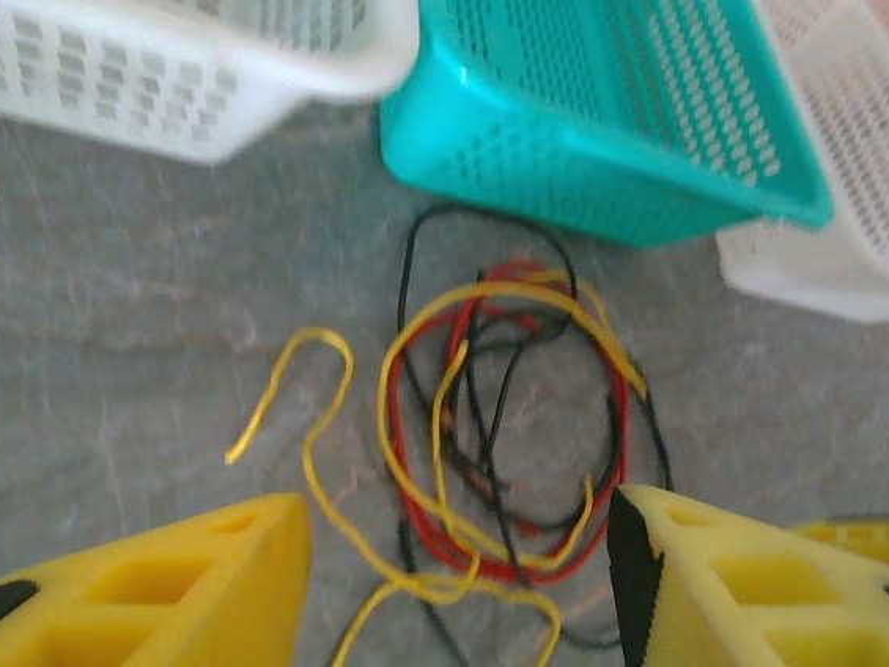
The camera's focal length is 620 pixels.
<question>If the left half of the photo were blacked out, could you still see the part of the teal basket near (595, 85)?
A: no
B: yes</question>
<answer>B</answer>
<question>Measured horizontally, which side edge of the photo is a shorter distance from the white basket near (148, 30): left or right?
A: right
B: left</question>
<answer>B</answer>
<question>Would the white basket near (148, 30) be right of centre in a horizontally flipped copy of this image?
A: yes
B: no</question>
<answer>A</answer>
